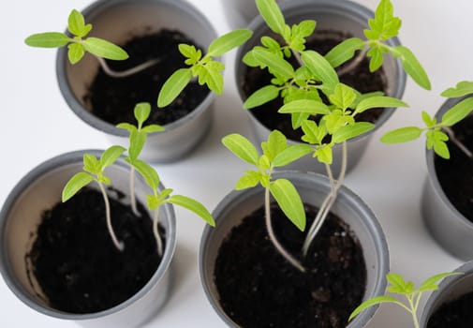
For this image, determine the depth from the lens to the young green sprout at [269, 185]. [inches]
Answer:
16 inches
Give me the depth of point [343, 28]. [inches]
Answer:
20 inches
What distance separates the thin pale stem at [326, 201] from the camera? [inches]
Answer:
18 inches
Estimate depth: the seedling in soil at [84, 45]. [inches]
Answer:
18 inches
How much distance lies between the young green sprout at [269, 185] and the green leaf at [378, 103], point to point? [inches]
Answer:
2 inches
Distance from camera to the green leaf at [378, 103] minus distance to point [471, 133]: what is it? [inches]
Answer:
-4 inches
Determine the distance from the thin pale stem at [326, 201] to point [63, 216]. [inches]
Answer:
5 inches
